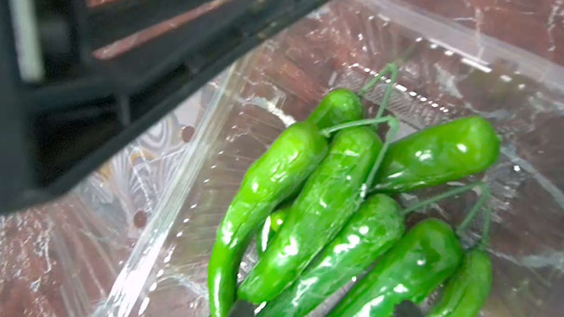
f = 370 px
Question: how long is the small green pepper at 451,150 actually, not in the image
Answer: ~0.052 m

